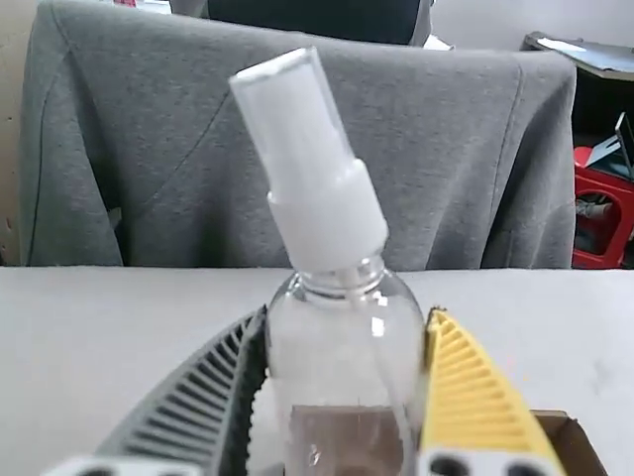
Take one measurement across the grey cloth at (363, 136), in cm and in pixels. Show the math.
True size ≈ 48.3 cm
Endpoints: (21, 131), (570, 140)
Size in pixels = sqrt((570 - 21)^2 + (140 - 131)^2) = 549 px
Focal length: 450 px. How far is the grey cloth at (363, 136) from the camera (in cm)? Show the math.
Distance from the camera = focal length * true size / size in pixels = 450 * 48.3 / 549 = 39.6 cm
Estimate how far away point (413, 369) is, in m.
0.11
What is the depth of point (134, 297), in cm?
38.4
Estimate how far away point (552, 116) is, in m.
0.37
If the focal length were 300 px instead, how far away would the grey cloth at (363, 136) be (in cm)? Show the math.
Distance from the camera = focal length * true size / size in pixels = 300 * 48.3 / 549 = 26.4 cm
